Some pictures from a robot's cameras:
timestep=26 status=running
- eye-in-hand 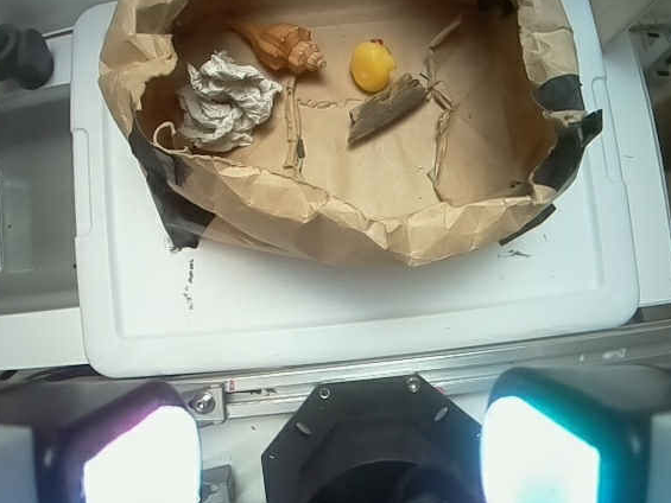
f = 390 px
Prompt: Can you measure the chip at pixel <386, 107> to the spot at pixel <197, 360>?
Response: Between the chip at pixel <386, 107> and the spot at pixel <197, 360>, the distance is 21.3 centimetres.

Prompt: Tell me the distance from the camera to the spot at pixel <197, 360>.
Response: From the lens, the spot at pixel <197, 360> is about 25.8 centimetres away.

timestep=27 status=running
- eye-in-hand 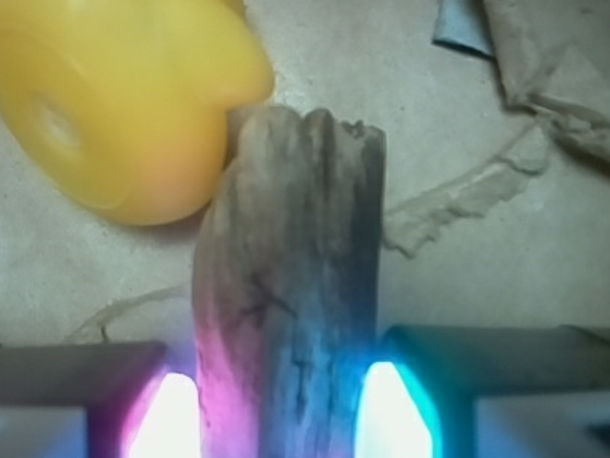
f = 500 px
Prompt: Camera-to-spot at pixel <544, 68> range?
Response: The spot at pixel <544, 68> has a depth from the camera of 9.4 centimetres.

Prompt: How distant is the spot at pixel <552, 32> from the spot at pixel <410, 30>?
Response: The 3D distance between the spot at pixel <410, 30> and the spot at pixel <552, 32> comes to 2.7 centimetres.

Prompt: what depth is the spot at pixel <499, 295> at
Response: The spot at pixel <499, 295> has a depth from the camera of 9.4 centimetres.

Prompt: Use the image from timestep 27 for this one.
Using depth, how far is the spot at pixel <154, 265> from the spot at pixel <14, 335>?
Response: From the spot at pixel <154, 265> to the spot at pixel <14, 335> it is 3.1 centimetres.

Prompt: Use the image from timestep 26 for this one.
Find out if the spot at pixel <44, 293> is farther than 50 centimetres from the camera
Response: No

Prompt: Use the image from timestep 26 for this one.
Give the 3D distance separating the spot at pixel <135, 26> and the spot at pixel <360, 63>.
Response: The real-world distance between the spot at pixel <135, 26> and the spot at pixel <360, 63> is approximately 14.5 centimetres.

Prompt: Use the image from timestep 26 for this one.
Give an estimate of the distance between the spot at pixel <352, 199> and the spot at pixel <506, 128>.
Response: The real-world distance between the spot at pixel <352, 199> and the spot at pixel <506, 128> is approximately 12.0 centimetres.

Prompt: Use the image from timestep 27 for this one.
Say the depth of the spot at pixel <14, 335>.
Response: The spot at pixel <14, 335> lies at roughly 9.2 centimetres from the camera.

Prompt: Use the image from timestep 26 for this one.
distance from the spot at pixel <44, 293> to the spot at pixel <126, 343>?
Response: The 3D distance between the spot at pixel <44, 293> and the spot at pixel <126, 343> comes to 8.4 centimetres.

